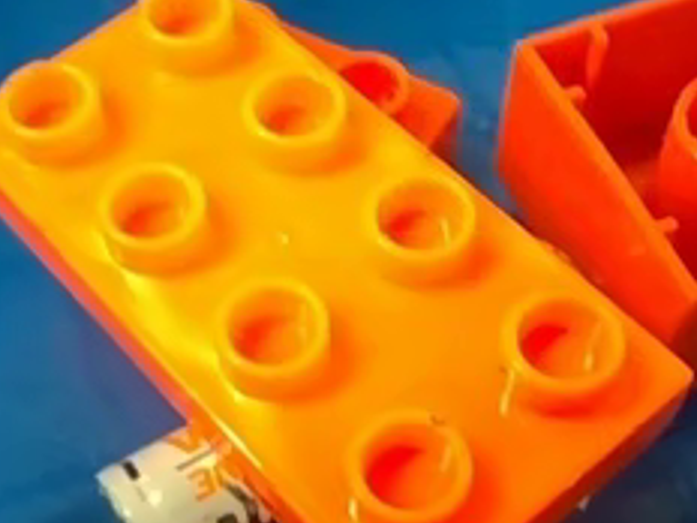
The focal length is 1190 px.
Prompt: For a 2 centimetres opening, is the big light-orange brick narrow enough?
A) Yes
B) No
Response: B

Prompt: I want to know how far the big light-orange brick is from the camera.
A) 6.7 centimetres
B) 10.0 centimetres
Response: B

